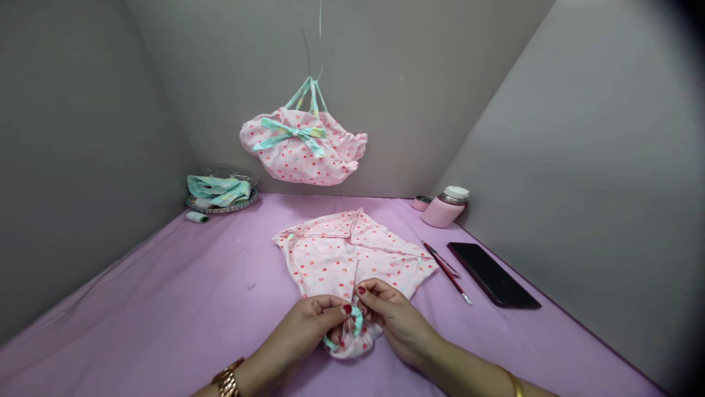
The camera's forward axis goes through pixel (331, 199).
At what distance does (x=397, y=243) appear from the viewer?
1.314 ft

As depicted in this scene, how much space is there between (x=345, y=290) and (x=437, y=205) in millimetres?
380

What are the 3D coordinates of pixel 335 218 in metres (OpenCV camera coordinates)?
(0.010, 0.072, 0.481)

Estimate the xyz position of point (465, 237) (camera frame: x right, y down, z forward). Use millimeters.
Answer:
(366, 139, 466)

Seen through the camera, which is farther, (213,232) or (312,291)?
(213,232)

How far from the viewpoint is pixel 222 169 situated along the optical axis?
0.53m

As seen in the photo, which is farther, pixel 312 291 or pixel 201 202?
pixel 201 202

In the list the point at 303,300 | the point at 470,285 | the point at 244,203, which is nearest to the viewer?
the point at 303,300

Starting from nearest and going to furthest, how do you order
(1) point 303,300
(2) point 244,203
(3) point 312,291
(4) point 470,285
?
(1) point 303,300 < (3) point 312,291 < (4) point 470,285 < (2) point 244,203

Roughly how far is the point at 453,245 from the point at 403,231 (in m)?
0.12

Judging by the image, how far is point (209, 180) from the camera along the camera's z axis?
453 mm

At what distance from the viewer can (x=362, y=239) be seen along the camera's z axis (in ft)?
1.34

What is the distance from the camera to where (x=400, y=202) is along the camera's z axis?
632mm

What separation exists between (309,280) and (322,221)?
7.49 inches

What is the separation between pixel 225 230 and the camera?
1.349ft

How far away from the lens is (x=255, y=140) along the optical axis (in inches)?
15.12

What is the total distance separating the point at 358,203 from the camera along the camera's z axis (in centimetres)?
59.9

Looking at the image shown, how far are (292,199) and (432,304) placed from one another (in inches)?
19.07

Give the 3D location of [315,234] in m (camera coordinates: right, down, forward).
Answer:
(-0.038, 0.114, 0.409)

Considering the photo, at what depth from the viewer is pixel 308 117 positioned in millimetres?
341

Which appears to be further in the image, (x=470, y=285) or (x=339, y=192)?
(x=339, y=192)

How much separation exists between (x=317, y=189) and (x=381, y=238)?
1.028 feet

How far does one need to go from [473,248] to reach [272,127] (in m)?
0.59
